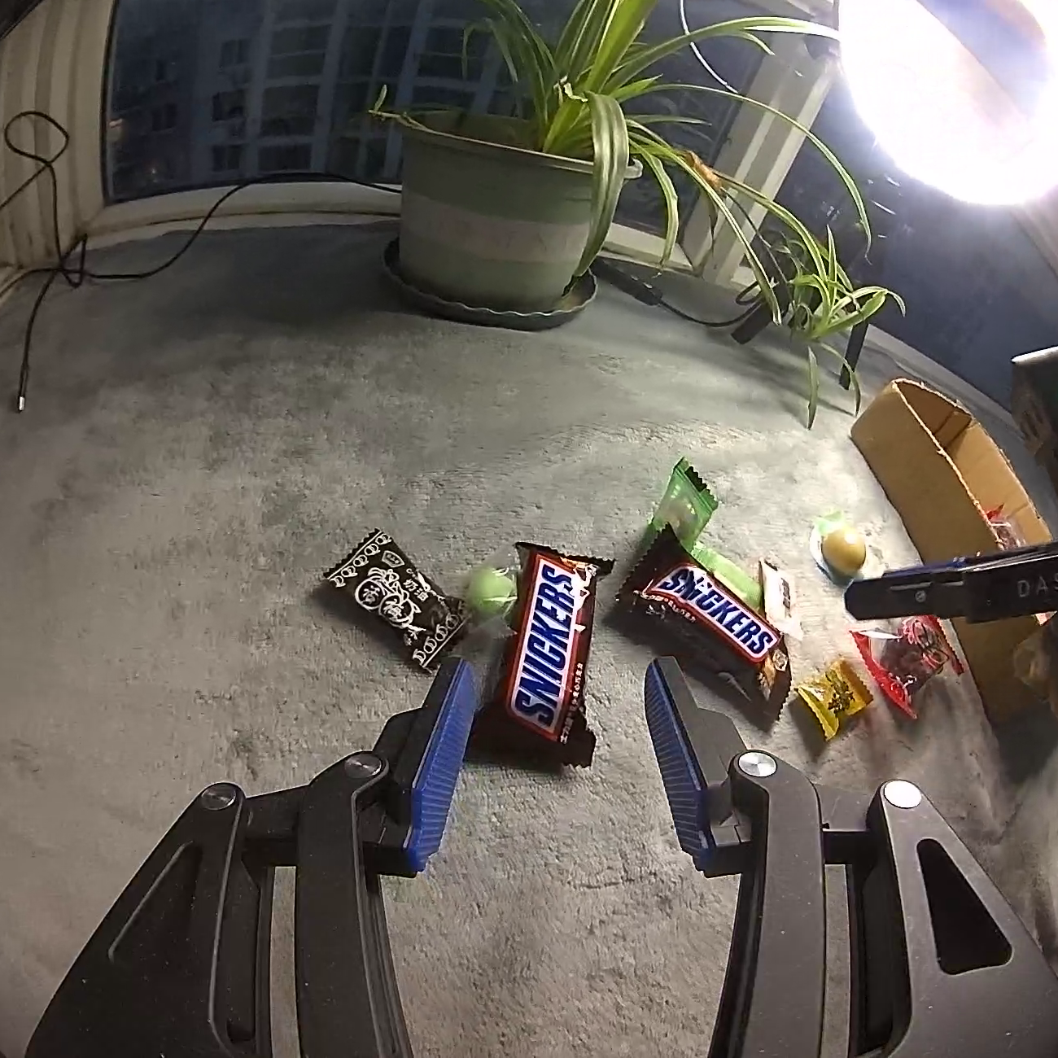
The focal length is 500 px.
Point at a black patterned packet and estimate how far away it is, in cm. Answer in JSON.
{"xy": [395, 599], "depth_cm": 16.1}
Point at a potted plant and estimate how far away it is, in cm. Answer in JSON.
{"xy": [496, 212], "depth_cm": 22.6}
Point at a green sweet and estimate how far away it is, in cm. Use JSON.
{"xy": [490, 591], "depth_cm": 16.5}
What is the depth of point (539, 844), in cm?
13.6
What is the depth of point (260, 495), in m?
0.177
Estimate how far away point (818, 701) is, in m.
0.185
